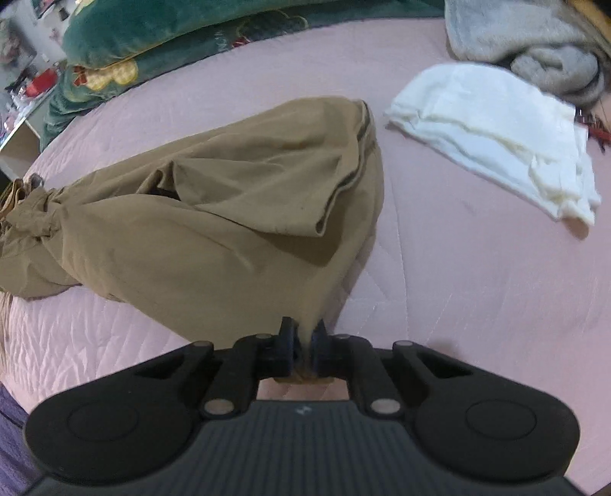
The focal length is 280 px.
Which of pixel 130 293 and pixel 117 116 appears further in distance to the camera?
pixel 117 116

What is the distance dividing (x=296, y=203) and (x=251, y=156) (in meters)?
0.070

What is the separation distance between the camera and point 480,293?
158 mm

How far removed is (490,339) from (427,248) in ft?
0.245

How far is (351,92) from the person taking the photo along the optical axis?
0.304 m

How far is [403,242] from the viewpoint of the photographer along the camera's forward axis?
0.185 m

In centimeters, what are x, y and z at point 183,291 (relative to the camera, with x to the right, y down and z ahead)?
(-7.3, 2.1, 16.1)

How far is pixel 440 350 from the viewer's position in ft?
0.488

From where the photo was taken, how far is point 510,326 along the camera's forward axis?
14.3cm

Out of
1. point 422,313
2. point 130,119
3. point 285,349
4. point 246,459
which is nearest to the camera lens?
point 246,459

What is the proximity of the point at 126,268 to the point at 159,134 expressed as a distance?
0.292m

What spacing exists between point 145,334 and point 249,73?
0.429 m

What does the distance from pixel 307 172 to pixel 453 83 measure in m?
0.204

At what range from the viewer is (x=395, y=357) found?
83 millimetres

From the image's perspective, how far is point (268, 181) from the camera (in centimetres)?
18.2

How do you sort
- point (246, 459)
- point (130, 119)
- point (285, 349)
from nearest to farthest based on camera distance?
point (246, 459), point (285, 349), point (130, 119)

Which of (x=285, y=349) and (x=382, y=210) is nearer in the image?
(x=285, y=349)

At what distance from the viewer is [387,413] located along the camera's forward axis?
53 mm

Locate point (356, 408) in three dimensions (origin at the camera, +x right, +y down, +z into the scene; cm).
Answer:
(1.2, 3.4, 5.6)

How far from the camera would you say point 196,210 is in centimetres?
17.7

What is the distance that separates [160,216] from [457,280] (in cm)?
19.9

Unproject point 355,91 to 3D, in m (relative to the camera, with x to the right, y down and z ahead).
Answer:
(0.064, -0.202, 0.303)

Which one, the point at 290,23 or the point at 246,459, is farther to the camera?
the point at 290,23
